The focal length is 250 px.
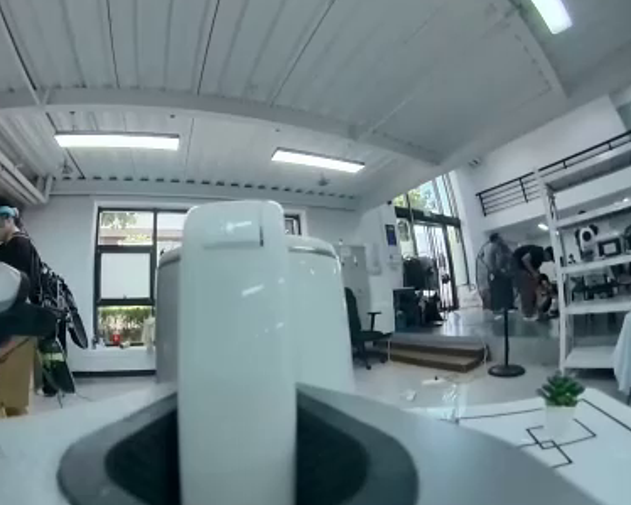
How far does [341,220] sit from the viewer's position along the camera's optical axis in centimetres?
487.9

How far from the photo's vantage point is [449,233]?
5914 millimetres

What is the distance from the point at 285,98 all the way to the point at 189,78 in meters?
0.905

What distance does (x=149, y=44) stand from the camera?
129.1 cm

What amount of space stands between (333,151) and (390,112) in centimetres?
102.7

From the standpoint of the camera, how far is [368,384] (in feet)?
8.665

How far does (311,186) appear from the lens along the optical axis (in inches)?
169.25

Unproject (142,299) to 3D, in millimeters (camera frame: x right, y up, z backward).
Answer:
(-2577, -730, -3227)

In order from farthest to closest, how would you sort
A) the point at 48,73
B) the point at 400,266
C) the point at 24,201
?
the point at 400,266 → the point at 24,201 → the point at 48,73

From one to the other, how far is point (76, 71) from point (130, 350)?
3374 millimetres

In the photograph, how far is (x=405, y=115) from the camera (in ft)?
8.898

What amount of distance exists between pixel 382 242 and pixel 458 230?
231.0cm

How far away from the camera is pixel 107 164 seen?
2.512 meters

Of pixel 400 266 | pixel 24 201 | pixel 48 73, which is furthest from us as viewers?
pixel 400 266

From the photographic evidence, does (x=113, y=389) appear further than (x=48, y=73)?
Yes

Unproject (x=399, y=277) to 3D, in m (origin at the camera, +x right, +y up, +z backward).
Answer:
(1.663, -0.490, -5.137)

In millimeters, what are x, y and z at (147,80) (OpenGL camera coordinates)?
(-1306, 1485, -1589)

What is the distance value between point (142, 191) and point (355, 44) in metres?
3.277

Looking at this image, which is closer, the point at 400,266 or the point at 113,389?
the point at 113,389

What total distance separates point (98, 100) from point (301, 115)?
1.905 meters

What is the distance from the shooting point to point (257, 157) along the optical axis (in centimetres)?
319.0

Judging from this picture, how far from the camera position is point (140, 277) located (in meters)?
3.264

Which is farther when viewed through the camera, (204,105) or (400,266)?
(400,266)
